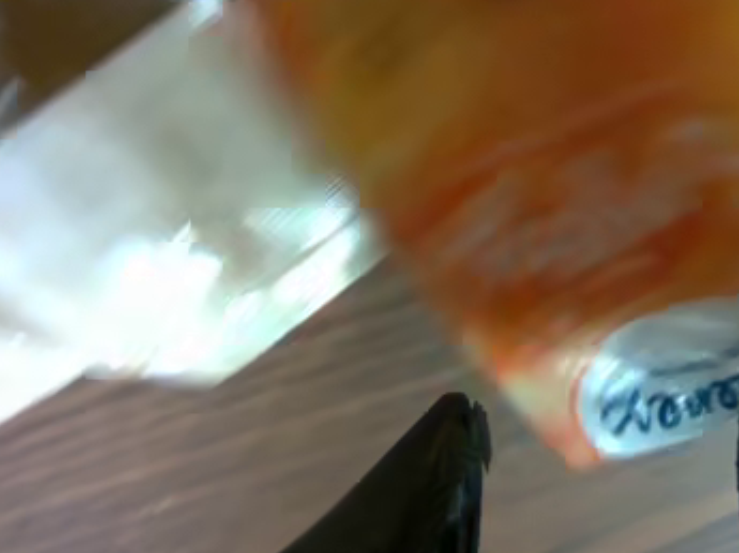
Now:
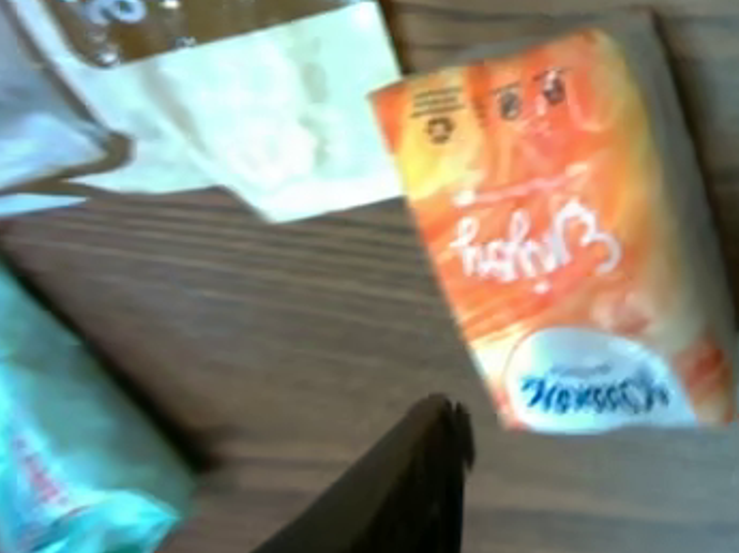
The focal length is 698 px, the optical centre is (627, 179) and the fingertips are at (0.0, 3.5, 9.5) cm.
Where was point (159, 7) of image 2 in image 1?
out of view
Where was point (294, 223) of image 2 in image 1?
[241, 366]
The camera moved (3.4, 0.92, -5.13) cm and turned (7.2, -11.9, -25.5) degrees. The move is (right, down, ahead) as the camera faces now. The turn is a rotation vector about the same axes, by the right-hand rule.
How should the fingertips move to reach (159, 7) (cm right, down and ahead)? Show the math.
Match in image 1: out of view, so can't triangulate
Depth: about 14.5 cm
Right of the camera: about -9.9 cm
Down from the camera: about -3.6 cm
Offset = (right, down, depth) - fingertips = (-9.9, -3.6, 14.5) - (0.0, 3.5, 9.5) = (-9.9, -7.1, 5.0) cm
Between the fingers? no
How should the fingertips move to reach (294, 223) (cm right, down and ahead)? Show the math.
Match in image 1: (241, 366)
Lens distortion: small
Corrected for the turn = (241, 366) rotated by (-7.2, 11.9, 25.5) degrees = (346, 294)
Disparity in y = 294 - 223 = 71 px
Pixels from centre = 294 - 179 = 115 px
Depth = (focal length * move down - pixels from centre * move ahead) / disparity = (698 * 0.92 - 115 * (-5.13)) / 71 = (642.16 - (-589.95)) / 71 = 1232.11 / 71 = 17.4 cm
Right of the camera = (x - centre x) * depth / focal length = (294 - 627) * 17.4 / 698 = -8.3 cm
Down from the camera = (y - centre y) * depth / focal length = (223 - 179) * 17.4 / 698 = 1.1 cm
Offset = (right, down, depth) - fingertips = (-8.3, 1.1, 17.4) - (0.0, 3.5, 9.5) = (-8.3, -2.4, 7.9) cm
Between the fingers? no
